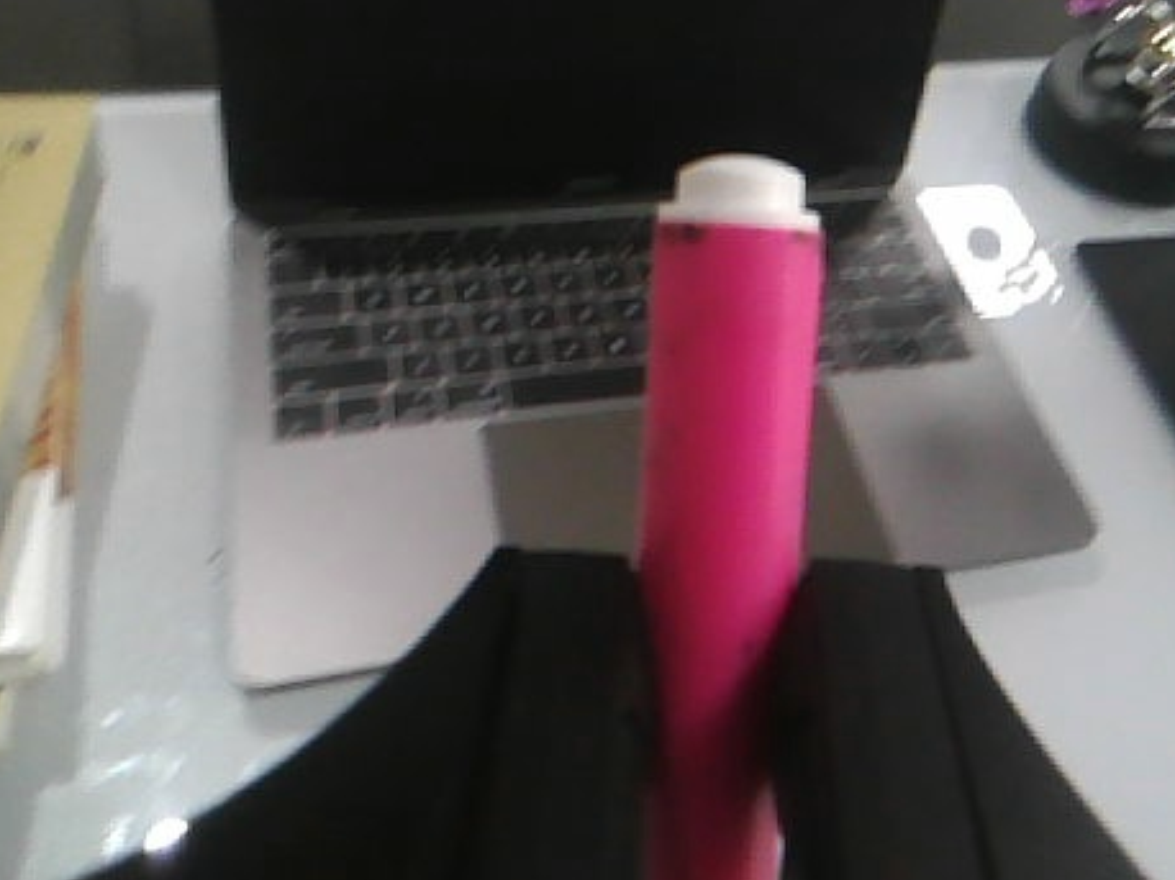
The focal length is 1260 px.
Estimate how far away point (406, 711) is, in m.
0.09
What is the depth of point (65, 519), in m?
0.39
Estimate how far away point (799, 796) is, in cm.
9.4
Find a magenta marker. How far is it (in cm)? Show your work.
Pixel: (735, 242)
Edge pixels: (644, 596), (785, 605)
Size in pixels = sqrt((785 - 644)^2 + (605 - 596)^2) = 141 px
Physical size: about 1.2 cm
Depth = focal length * physical size / size in pixels = 1260 * 1.2 / 141 = 10.7 cm
